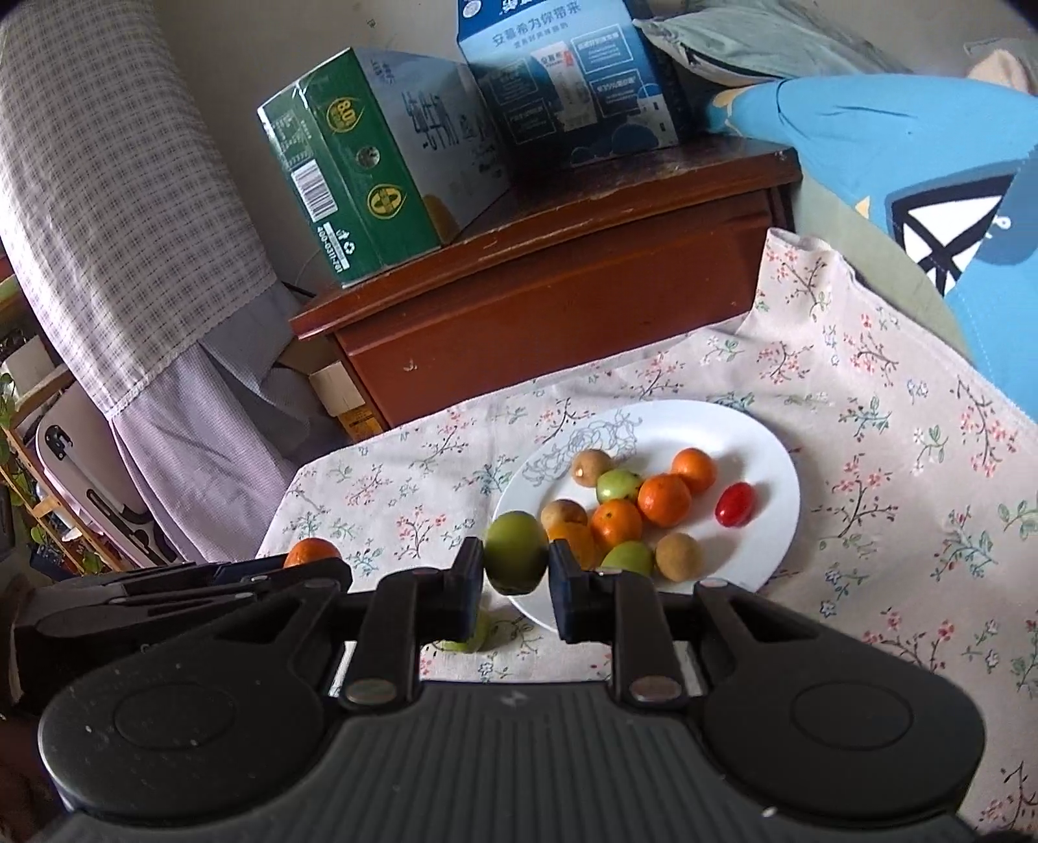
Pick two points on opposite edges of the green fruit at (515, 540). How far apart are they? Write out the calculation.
Actual span ≈ 2.6 cm
Edge pixels: (514, 595), (517, 510)
Span in the image = √((517 - 514)² + (595 - 510)²) = 85 px
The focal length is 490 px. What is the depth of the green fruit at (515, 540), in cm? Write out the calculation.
Depth = focal length · actual span / span in the image = 490 · 2.6 / 85 = 15.0 cm
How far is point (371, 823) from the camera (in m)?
0.035
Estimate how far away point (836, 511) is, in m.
0.245
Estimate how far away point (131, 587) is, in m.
0.164
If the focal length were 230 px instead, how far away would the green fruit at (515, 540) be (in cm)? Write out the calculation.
Depth = focal length · actual span / span in the image = 230 · 2.6 / 85 = 7.0 cm
